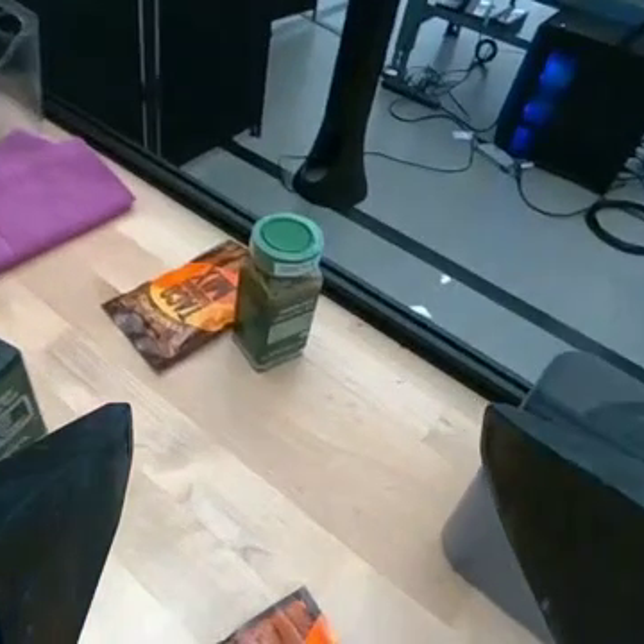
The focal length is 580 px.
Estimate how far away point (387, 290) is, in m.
1.75
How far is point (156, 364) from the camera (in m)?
0.41
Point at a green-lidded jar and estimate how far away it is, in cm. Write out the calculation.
Location: (281, 279)
Opposite edges: (239, 282), (315, 302)
Apparent size = sqrt((315 - 239)^2 + (302 - 282)^2) = 79 px
Real size: about 5.1 cm
Distance from the camera = focal length * real size / apparent size = 580 * 5.1 / 79 = 37.4 cm
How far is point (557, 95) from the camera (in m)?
2.12
